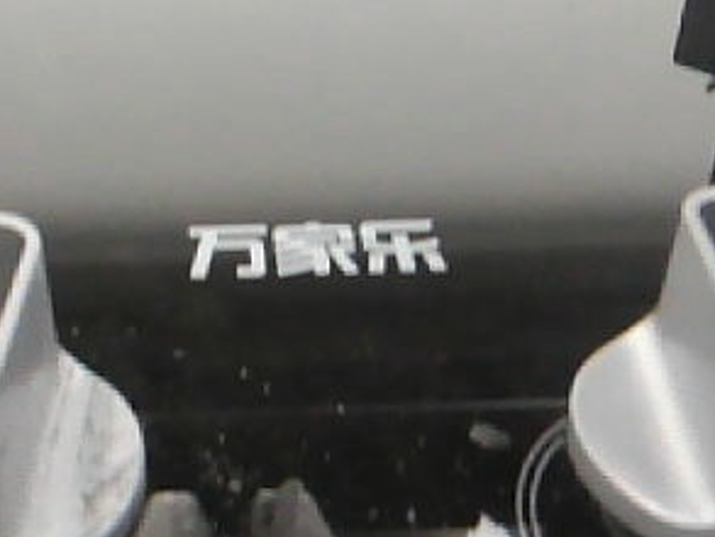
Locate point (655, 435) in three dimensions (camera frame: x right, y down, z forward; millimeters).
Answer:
(37, 21, 158)

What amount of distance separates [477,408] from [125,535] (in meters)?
0.07

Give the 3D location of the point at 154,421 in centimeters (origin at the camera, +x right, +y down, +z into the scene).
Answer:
(-3.3, 2.5, 19.2)

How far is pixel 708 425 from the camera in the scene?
0.497ft

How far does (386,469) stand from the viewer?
7.32 inches

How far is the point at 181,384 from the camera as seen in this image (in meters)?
0.20

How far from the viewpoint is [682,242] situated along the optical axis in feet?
0.54

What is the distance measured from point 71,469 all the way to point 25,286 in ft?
0.08

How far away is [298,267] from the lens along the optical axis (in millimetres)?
227

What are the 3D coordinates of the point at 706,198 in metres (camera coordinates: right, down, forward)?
(0.047, -0.010, 0.169)

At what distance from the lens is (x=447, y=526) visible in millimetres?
178

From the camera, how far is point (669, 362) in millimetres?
162

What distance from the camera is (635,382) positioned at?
0.16 metres

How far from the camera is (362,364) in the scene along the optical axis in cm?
20.5
